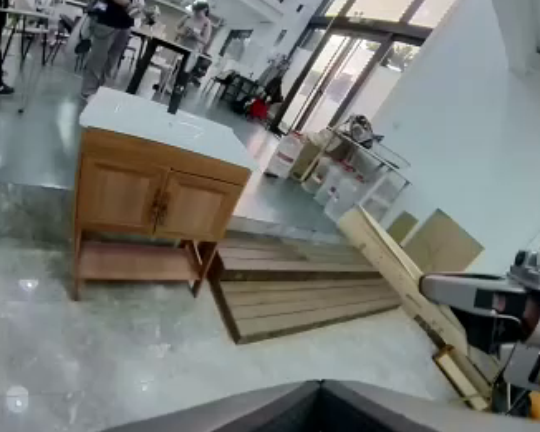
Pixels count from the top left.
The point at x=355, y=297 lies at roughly 1.69 metres from the camera.
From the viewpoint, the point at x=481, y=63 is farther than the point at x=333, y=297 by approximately 0.29 metres.
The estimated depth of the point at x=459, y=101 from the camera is 2.04 metres.
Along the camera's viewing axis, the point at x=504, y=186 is 1.62 metres out.
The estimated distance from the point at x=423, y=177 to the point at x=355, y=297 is 1.47 metres.
